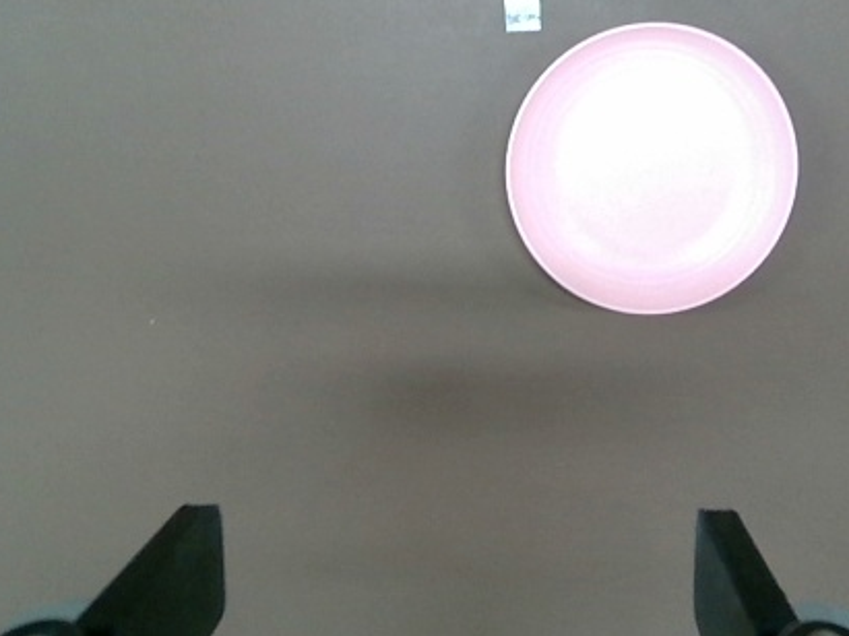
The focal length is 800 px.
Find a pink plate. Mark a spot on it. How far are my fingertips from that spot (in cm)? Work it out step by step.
Where the fingertips would meet: pixel (462, 526), depth ≈ 16.4 cm
Pink plate: pixel (651, 153), depth ≈ 56.0 cm
Ahead = object depth - fingertip depth = 56.0 - 16.4 = 39.6 cm
Right of the fingertips ≈ 10.8 cm
Down from the fingertips ≈ -11.1 cm
Total distance = √(ahead² + right² + down²) = √(39.6² + 10.8² + (-11.1)²) = 42.5 cm
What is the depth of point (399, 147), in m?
0.567
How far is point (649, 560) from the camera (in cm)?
60.6
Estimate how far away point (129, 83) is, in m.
0.563
